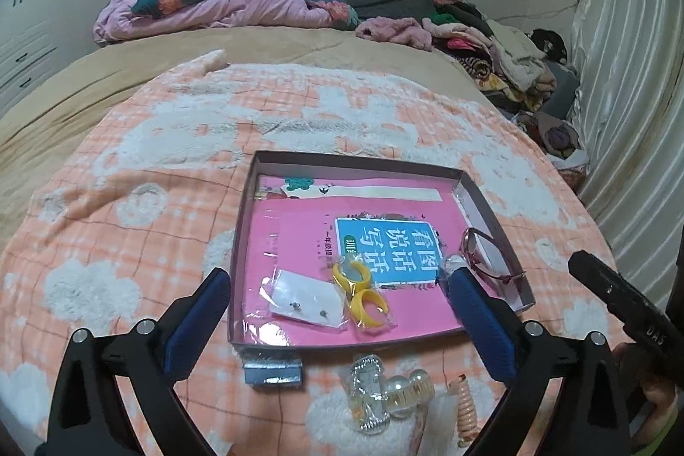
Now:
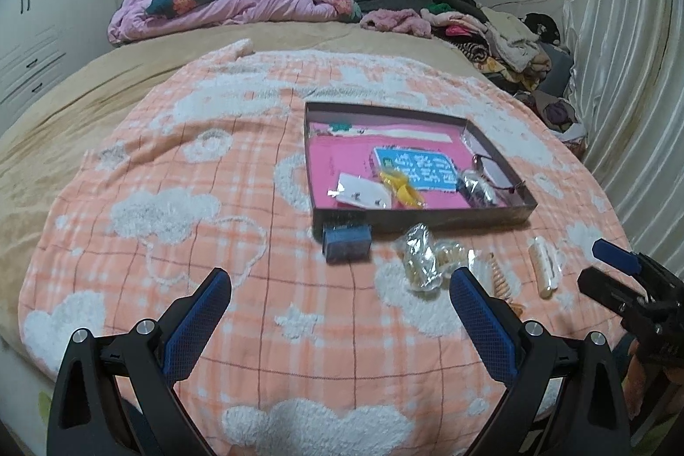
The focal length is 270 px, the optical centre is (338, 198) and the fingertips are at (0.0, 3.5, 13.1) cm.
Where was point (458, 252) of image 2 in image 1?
[417, 390]
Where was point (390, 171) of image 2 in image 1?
[350, 262]
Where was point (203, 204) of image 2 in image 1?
[125, 293]
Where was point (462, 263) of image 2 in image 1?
[421, 400]
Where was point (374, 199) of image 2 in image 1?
[319, 308]
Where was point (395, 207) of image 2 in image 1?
[346, 322]
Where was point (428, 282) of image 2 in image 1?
[371, 425]
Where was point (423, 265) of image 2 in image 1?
[369, 404]
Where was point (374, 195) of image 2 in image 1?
[320, 302]
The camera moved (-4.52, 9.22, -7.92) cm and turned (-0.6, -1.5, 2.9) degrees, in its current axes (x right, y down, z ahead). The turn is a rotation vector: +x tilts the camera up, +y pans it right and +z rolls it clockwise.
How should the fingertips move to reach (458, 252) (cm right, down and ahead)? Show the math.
In image 1: (417, 390)
Lens distortion: too large to triangulate
Depth by eye ~ 24.7 cm
Right of the camera ~ 12.0 cm
Down from the camera ~ 5.4 cm
Offset = (right, down, depth) - fingertips = (12.0, 5.4, 24.7) - (0.0, 3.5, 13.1) = (12.0, 1.9, 11.6) cm
Between the fingers? no
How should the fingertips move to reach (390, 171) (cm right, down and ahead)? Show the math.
In image 1: (350, 262)
Lens distortion: small
Corrected for the turn = (350, 262) rotated by (0.6, 1.5, -2.9) degrees = (360, 258)
Shift in y = 258 - 171 = 87 px
Pixels from centre = 258 - 198 = 60 px
Depth = (focal length * move down - pixels from centre * move ahead) / shift = (270 * 9.22 - 60 * (-7.92)) / 87 = (2489.4 - (-475.2)) / 87 = 2964.6 / 87 = 34.1 cm
Right of the camera ~ 6.7 cm
Down from the camera ~ -3.4 cm
Offset = (right, down, depth) - fingertips = (6.7, -3.4, 34.1) - (0.0, 3.5, 13.1) = (6.7, -6.9, 21.0) cm
Between the fingers? no
